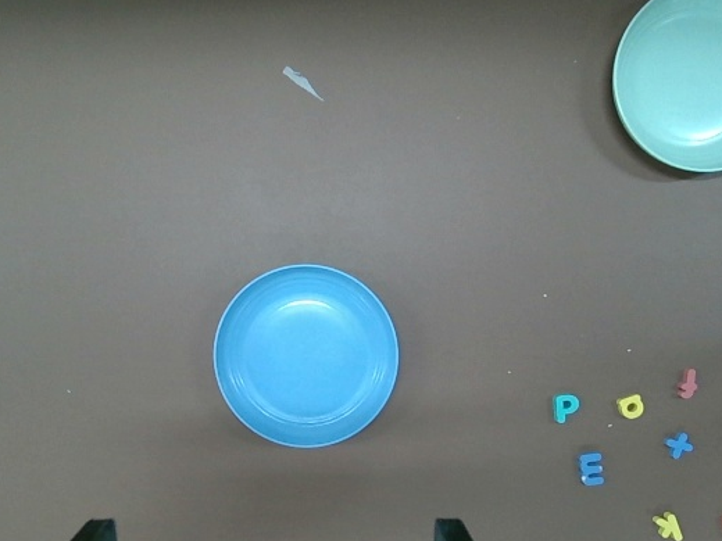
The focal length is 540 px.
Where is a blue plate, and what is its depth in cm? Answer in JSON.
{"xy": [304, 341], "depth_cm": 59.1}
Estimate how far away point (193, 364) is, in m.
0.601
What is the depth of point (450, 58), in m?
0.576
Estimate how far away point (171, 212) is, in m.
0.591
